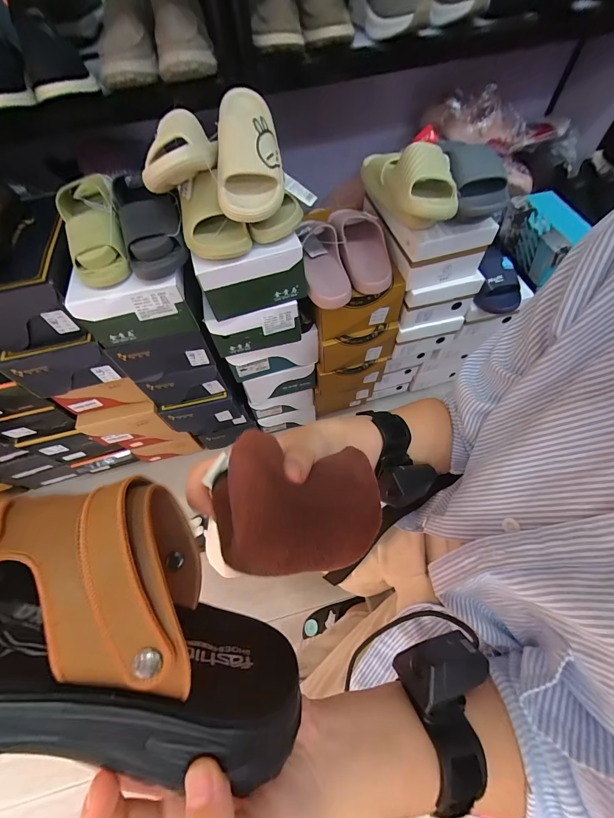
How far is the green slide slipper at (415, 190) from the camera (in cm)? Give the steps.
Opposite edges: (364, 191), (450, 166)
Actual span across the line of sight: about 17.1 cm
Apparent span = sqrt((450 - 364)^2 + (191 - 166)^2) = 90 px
Focal length: about 320 px
Distance from the camera = focal length * actual span / apparent span = 320 * 17.1 / 90 = 60.8 cm
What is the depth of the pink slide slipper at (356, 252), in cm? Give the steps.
Opposite edges: (349, 208), (380, 294)
Actual span across the line of sight: about 19.9 cm
Apparent span = sqrt((380 - 349)^2 + (294 - 208)^2) = 91 px
Distance from the camera = focal length * actual span / apparent span = 320 * 19.9 / 91 = 70.0 cm
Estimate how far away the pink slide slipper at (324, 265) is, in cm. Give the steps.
Opposite edges: (317, 220), (332, 310)
Actual span across the line of sight: about 19.2 cm
Apparent span = sqrt((332 - 317)^2 + (310 - 220)^2) = 91 px
Distance from the camera = focal length * actual span / apparent span = 320 * 19.2 / 91 = 67.5 cm
